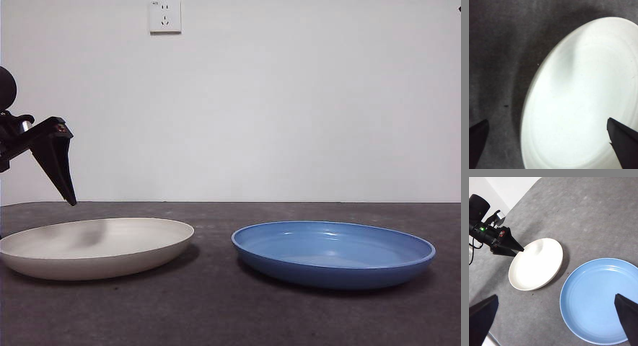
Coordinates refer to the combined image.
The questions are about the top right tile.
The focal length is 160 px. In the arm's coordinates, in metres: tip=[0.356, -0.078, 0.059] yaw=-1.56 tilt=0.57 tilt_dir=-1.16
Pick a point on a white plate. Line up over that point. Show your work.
White plate: at (588, 99)
Where the gripper would land: (533, 112)
Gap right in the image ≈ 0.073 m
Gap up in the image ≈ 0.002 m
Image right, in the arm's axes = (cos(yaw), sin(yaw)) = (cos(-1.56), sin(-1.56)) = (0.011, -1.000)
Image up, in the arm's axes = (-sin(yaw), cos(yaw)) = (1.000, 0.011)
Move = gap right × image right + gap up × image up = 0.073 × (0.011, -1.000) + 0.002 × (1.000, 0.011) = (0.003, -0.073) m
Goal = tip + move = (0.356, -0.078) + (0.003, -0.073) = (0.359, -0.151) m
Length of the move = √(0.003² + (-0.073)²) = 0.073 m
Lined up before the move (within 0.02 m)? 0.073 ≥ 0.02, so no
